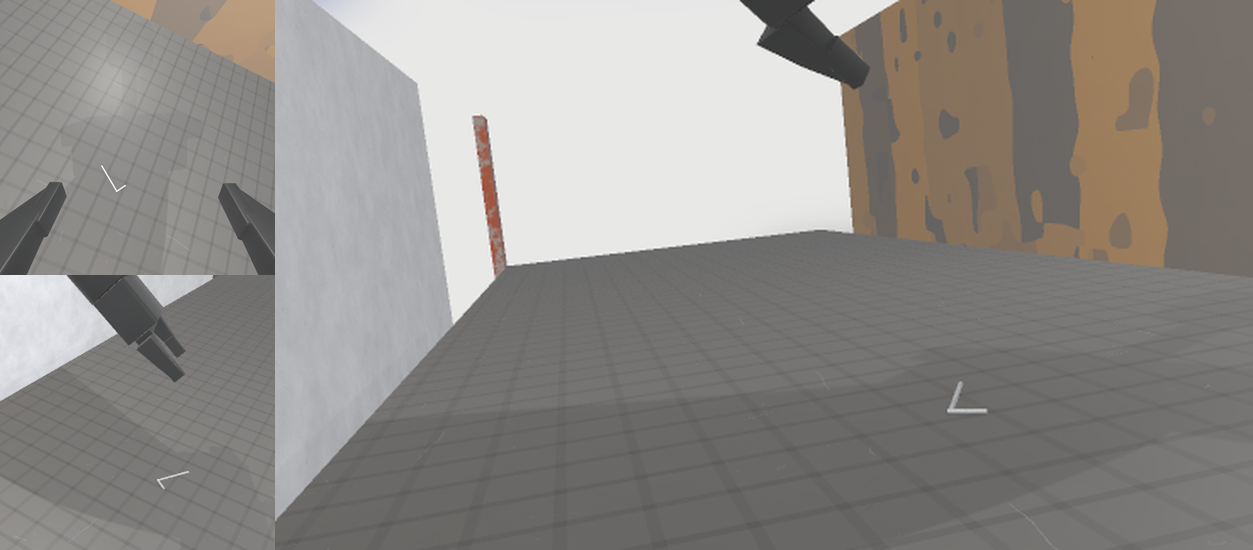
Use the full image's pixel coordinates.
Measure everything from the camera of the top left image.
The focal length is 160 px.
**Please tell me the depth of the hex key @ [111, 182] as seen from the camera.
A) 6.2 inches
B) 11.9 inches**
B

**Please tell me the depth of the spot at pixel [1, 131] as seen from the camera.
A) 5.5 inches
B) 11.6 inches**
B

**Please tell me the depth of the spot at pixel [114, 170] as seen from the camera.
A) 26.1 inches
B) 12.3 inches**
B

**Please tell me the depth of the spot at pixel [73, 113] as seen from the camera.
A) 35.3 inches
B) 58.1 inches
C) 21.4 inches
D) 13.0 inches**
D

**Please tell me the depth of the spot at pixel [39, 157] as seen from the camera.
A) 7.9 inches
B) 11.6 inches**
B

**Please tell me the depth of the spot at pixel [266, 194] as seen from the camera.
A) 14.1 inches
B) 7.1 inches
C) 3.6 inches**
A

